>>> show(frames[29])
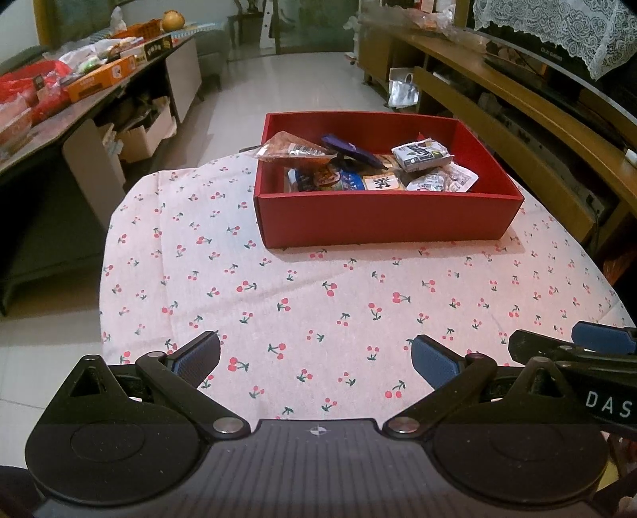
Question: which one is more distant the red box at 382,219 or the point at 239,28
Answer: the point at 239,28

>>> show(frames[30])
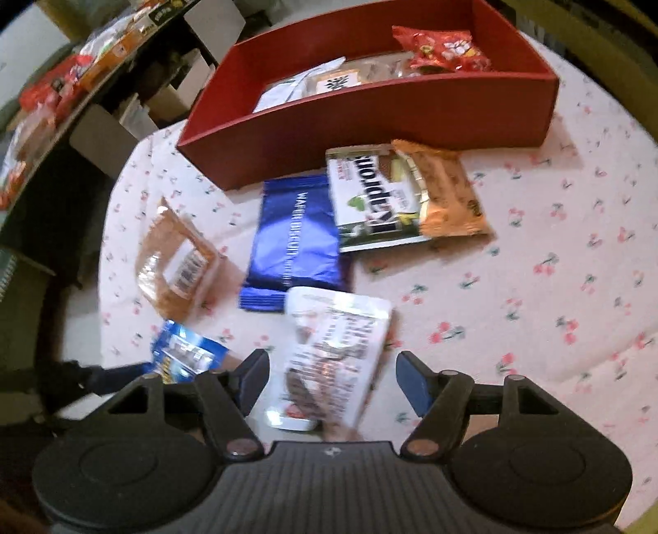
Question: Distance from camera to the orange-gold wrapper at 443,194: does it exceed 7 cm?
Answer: yes

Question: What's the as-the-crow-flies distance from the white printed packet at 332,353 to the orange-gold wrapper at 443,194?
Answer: about 11.4 cm

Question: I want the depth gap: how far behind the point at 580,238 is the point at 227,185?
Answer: about 10.4 cm

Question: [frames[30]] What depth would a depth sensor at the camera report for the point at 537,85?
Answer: about 12.7 cm

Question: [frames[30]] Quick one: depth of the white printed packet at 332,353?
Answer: about 17.3 cm

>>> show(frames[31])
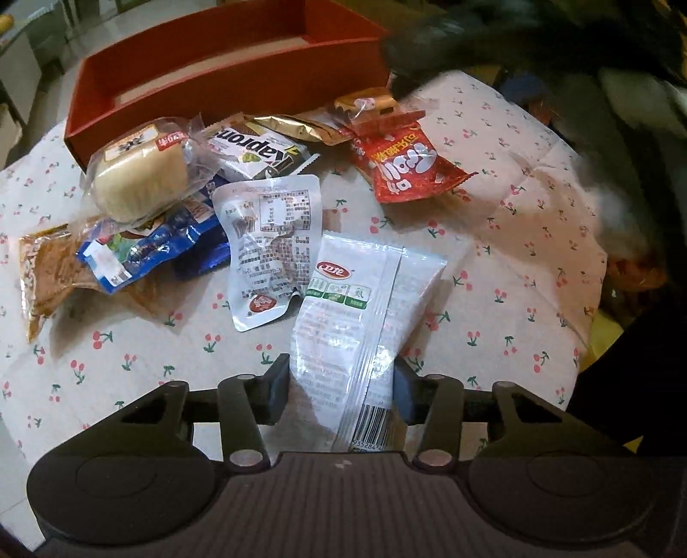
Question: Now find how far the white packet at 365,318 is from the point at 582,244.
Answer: about 21.2 cm

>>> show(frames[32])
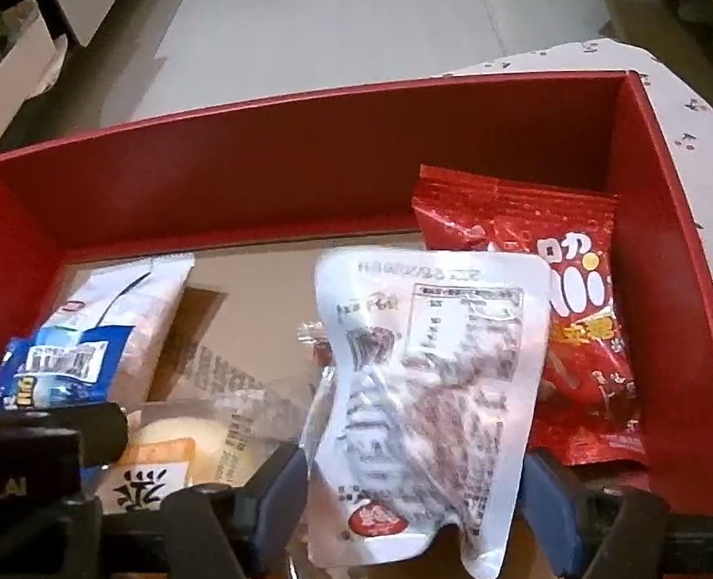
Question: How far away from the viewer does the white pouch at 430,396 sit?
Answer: about 14.0 cm

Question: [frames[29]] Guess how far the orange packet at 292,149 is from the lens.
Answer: about 26.6 cm

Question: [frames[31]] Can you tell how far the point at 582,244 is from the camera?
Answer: about 21.6 cm

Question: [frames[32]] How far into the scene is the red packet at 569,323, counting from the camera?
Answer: about 18.9 cm

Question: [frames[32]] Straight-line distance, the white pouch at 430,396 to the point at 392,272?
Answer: about 3.7 cm

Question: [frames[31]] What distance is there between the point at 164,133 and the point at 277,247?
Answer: about 10.2 cm

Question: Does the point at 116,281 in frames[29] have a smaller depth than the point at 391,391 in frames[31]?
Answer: no

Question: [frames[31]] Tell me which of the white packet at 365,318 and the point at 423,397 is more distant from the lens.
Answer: the white packet at 365,318

